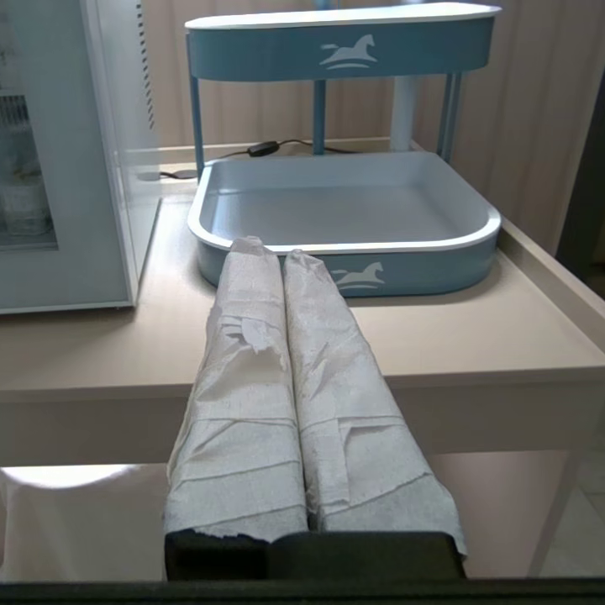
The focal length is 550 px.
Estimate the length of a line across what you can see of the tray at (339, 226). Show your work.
Real span ≈ 32.9 cm
Edges: (192, 233), (500, 219)
Span in the image = √((500 - 192)² + (233 - 219)²) = 308 px
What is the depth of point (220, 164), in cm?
82.9
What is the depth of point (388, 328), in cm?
51.4
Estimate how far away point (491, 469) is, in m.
0.690
